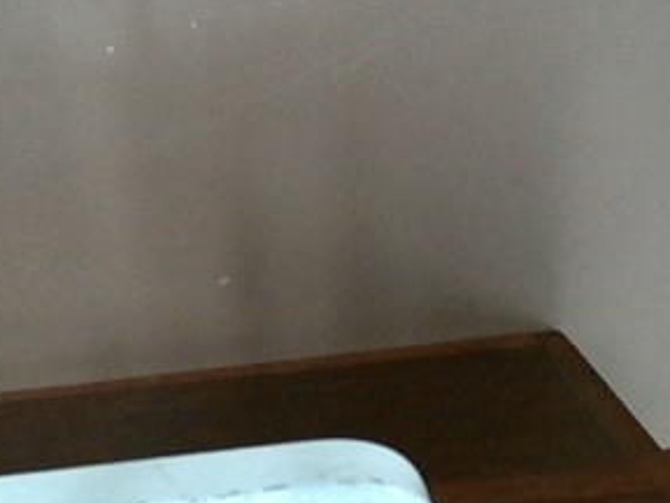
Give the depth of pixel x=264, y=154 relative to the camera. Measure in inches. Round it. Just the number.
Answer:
11
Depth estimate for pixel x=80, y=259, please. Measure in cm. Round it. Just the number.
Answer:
28
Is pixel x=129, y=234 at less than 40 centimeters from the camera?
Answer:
yep
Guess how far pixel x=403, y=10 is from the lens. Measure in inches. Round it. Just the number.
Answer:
11
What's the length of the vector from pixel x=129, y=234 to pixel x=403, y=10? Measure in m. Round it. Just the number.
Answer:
0.11
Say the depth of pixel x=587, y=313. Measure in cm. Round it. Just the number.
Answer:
32
